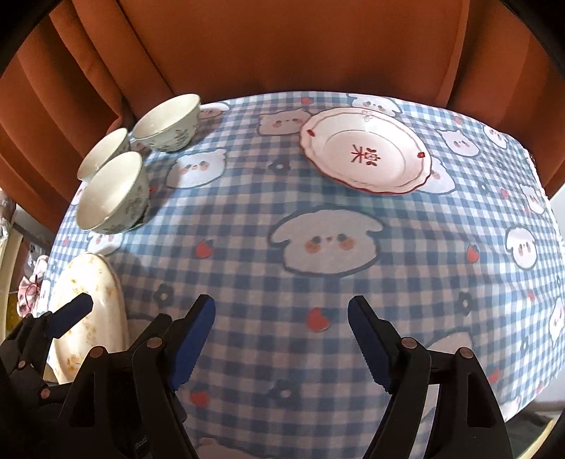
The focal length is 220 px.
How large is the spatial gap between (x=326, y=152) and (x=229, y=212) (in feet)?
0.48

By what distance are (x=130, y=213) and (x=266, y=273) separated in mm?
176

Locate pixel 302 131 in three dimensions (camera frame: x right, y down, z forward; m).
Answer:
(0.028, -0.143, 0.254)

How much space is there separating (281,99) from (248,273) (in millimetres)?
339

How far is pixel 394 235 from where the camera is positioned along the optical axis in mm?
216

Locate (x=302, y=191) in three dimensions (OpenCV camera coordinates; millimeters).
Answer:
(25, -59, 252)

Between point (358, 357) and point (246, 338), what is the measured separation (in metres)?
0.10

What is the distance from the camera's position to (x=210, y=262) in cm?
22.5

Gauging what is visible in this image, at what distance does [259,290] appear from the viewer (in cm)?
20.7

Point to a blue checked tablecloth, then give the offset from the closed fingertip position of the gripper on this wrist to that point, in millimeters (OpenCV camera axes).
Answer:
[317, 282], offset (34, 2, 75)

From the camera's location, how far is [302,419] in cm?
14.8

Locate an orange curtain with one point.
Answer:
(282, 42)

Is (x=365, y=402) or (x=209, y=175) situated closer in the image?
(x=365, y=402)

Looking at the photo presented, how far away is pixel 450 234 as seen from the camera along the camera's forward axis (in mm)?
207

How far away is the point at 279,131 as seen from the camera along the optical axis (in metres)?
0.31

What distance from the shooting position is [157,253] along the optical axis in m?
0.24

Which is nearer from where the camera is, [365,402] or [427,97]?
[365,402]

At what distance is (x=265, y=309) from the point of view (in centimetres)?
19.8
